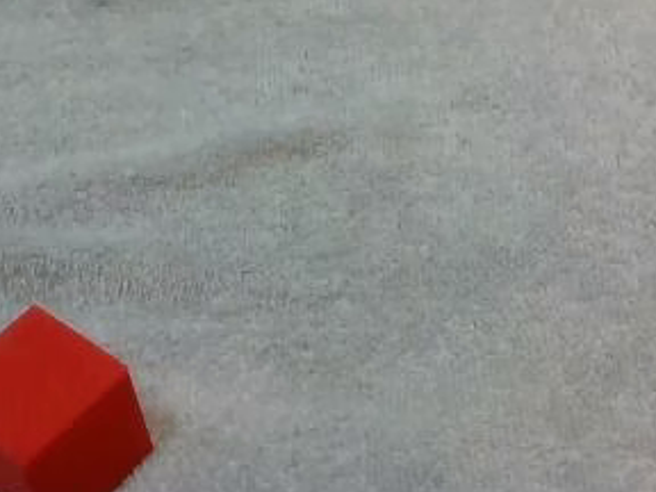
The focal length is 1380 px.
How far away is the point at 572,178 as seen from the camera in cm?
44.6

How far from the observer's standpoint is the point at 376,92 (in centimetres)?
48.2

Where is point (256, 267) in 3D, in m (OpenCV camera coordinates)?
(-0.022, 0.007, 0.431)

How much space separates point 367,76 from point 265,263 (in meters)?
0.092

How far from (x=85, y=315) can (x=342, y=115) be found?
11.6cm

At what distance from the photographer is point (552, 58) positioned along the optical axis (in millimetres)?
486

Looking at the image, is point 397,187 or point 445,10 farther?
point 445,10

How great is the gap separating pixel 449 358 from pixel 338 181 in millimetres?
81

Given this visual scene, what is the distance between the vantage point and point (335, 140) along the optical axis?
0.467 metres

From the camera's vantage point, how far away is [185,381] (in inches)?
15.86

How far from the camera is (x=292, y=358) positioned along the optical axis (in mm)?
406

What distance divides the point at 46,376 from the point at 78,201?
0.353 ft

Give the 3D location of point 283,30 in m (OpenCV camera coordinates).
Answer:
(-0.016, -0.079, 0.508)

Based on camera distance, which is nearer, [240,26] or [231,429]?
[231,429]

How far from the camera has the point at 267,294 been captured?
0.423m

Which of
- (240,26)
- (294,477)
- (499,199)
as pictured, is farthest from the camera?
(240,26)

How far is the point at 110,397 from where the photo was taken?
1.182 ft

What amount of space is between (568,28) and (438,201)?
0.095m

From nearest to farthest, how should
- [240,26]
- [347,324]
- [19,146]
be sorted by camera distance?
[347,324] < [19,146] < [240,26]

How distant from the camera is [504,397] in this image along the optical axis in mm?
390

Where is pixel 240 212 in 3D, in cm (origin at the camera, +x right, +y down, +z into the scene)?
(-2.8, -1.1, 44.7)

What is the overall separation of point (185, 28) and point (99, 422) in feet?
0.655

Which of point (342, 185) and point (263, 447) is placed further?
point (342, 185)
